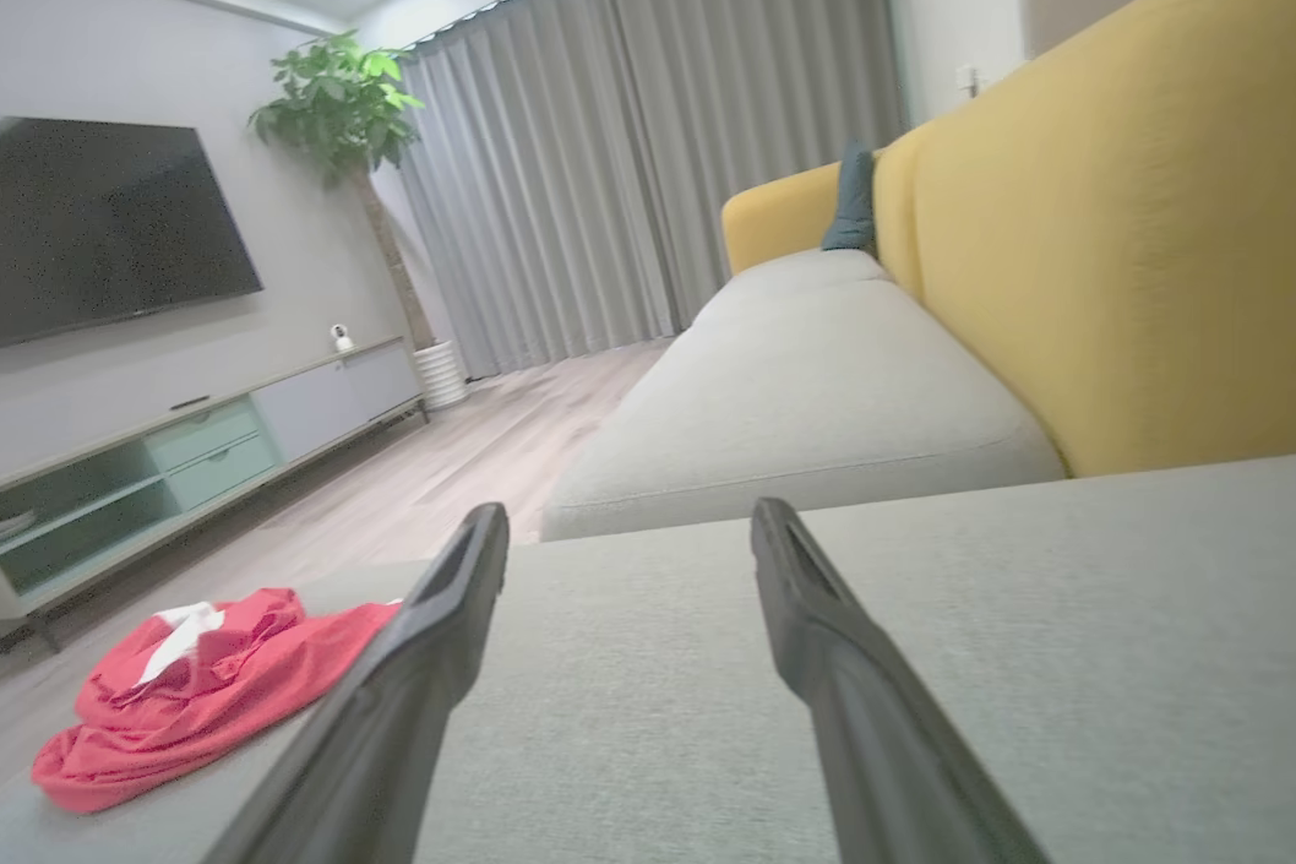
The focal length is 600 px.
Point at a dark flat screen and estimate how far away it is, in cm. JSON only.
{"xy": [45, 226], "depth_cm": 200.5}
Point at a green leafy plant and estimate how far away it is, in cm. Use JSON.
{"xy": [338, 104], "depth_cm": 303.6}
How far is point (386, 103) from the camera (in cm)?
315.5
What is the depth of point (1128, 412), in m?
0.484
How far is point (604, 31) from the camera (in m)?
3.317
